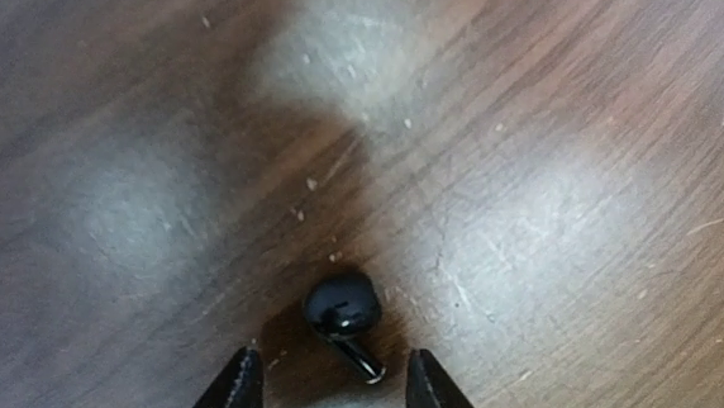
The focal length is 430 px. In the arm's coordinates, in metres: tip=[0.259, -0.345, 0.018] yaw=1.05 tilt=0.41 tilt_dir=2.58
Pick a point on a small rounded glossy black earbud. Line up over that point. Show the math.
Small rounded glossy black earbud: pixel (342, 307)
Going straight down, the gripper lands at: (334, 360)
Gap right in the picture ≈ 0.001 m
Gap up in the picture ≈ 0.018 m
Picture right, in the arm's axes = (cos(yaw), sin(yaw)) = (cos(1.05), sin(1.05)) = (0.498, 0.867)
Picture up, in the arm's axes = (-sin(yaw), cos(yaw)) = (-0.867, 0.498)
Move = gap right × picture right + gap up × picture up = 0.001 × (0.498, 0.867) + 0.018 × (-0.867, 0.498) = (-0.015, 0.010) m
Goal = tip + move = (0.259, -0.345) + (-0.015, 0.010) = (0.244, -0.335) m
Distance to move = √((-0.015)² + 0.010²) = 0.018 m
Already lined up (within 0.02 m)? 0.018 < 0.02, so yes
